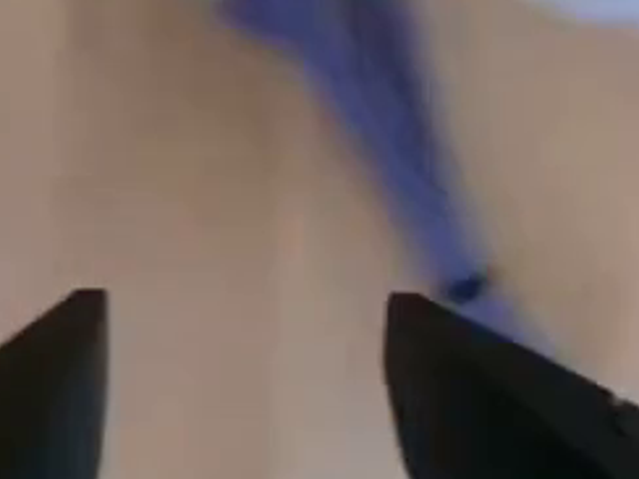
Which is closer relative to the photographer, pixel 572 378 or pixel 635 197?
pixel 572 378

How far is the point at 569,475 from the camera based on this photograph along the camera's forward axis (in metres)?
0.072

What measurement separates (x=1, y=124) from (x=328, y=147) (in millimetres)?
75

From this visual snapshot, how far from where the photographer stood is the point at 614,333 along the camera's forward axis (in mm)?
229

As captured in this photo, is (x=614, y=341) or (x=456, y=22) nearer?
(x=456, y=22)

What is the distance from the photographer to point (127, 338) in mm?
199

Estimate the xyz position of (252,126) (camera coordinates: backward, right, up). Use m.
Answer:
(-0.194, -0.016, 0.026)

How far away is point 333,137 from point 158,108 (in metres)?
0.041

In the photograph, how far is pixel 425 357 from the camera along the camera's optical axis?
0.316ft

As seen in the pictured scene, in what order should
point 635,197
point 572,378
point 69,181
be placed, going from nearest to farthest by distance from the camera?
point 572,378 < point 69,181 < point 635,197

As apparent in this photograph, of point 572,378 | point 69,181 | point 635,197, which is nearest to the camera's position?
point 572,378

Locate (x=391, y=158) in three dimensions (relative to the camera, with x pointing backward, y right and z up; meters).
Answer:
(-0.197, 0.015, 0.018)

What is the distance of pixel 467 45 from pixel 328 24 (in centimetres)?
3.6

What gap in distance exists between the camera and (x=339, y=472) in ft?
0.723

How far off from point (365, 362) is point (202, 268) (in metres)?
0.047

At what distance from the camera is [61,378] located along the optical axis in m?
0.077

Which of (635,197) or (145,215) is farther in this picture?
(635,197)

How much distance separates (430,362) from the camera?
0.095 m

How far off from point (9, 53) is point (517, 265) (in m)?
0.130

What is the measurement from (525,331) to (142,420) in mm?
96

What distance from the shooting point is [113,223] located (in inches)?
7.55

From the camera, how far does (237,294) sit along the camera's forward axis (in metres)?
0.203

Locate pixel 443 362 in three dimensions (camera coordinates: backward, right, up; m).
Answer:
(-0.092, 0.012, -0.013)
